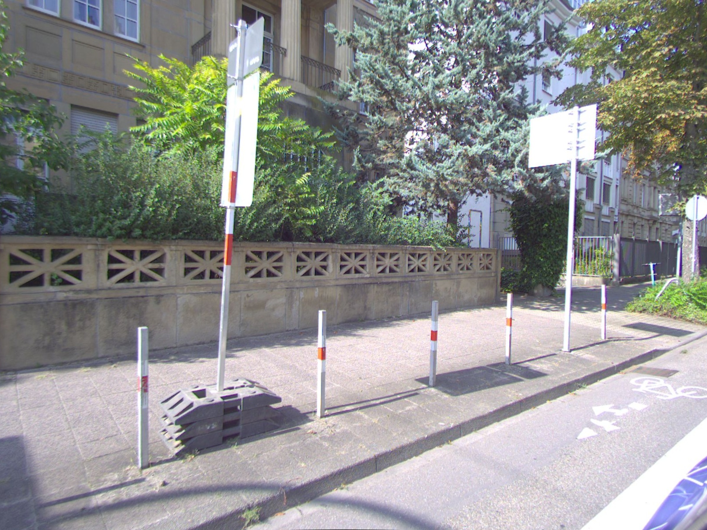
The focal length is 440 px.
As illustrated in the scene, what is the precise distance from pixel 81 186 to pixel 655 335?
9752 mm

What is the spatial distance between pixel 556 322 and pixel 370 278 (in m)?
4.03

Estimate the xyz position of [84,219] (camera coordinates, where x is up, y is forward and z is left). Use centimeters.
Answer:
(52, 509, 316)

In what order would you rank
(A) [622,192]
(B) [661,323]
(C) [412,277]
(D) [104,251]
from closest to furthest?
(D) [104,251]
(C) [412,277]
(B) [661,323]
(A) [622,192]

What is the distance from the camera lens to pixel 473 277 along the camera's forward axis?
10.6 meters

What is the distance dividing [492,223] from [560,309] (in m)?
13.1

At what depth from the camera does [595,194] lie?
33588mm

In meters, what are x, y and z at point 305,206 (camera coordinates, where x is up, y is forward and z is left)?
(0.95, 7.42, 0.82)

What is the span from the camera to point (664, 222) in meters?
47.8

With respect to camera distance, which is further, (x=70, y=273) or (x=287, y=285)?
(x=287, y=285)

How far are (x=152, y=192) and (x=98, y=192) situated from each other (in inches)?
23.8

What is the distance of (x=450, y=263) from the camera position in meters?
10.2

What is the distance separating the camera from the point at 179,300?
5.71 m

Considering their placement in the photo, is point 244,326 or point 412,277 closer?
point 244,326

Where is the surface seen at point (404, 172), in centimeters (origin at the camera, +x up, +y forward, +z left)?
(189, 940, -108)

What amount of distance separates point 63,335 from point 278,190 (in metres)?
3.80

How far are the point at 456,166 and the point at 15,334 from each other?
7.41 m

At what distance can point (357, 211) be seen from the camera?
27.0ft

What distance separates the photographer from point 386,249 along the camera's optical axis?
27.8 feet

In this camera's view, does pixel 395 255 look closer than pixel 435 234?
Yes

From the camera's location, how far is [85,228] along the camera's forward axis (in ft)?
16.5

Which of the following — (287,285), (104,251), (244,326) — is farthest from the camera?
(287,285)

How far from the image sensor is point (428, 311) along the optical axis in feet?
30.7
